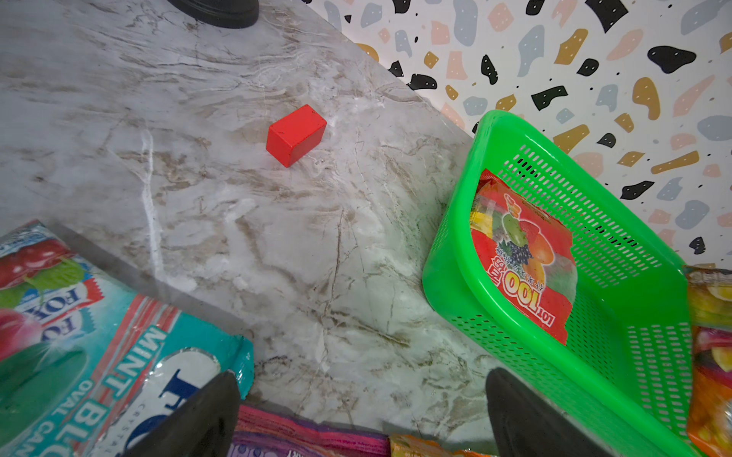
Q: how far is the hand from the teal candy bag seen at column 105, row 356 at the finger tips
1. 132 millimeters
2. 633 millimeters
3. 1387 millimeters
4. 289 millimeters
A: 1. 132 millimeters
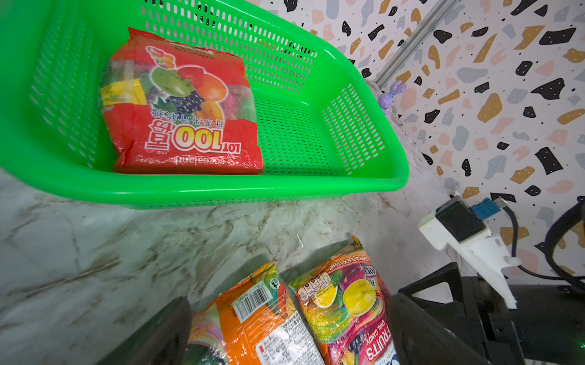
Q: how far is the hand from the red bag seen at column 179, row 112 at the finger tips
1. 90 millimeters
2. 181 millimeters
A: 2. 181 millimeters
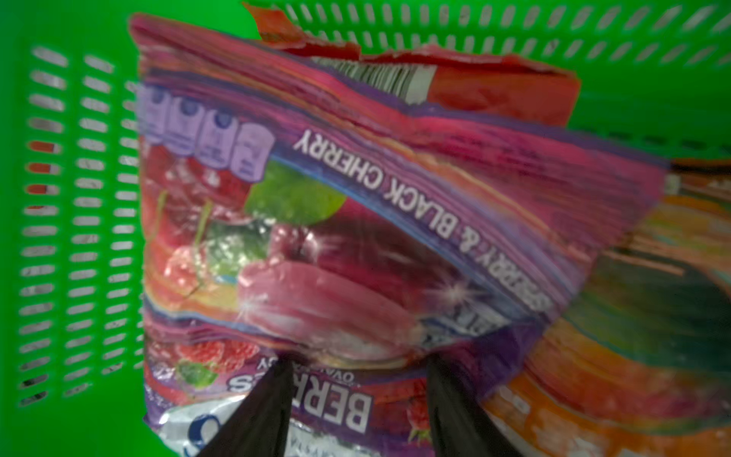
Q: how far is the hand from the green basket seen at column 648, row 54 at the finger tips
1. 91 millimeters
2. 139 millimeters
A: 2. 139 millimeters
